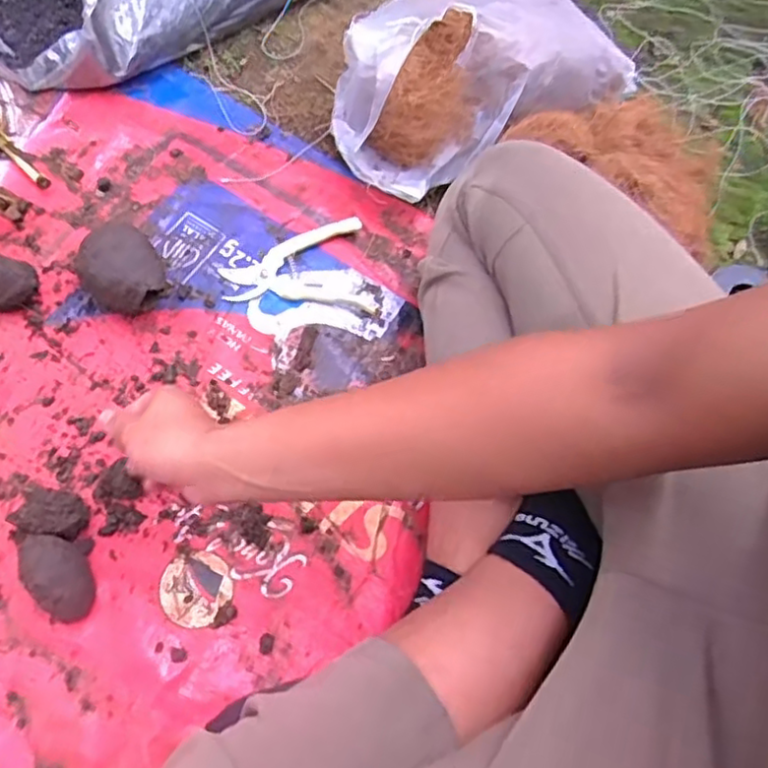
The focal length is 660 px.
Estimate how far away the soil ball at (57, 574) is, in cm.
52.3
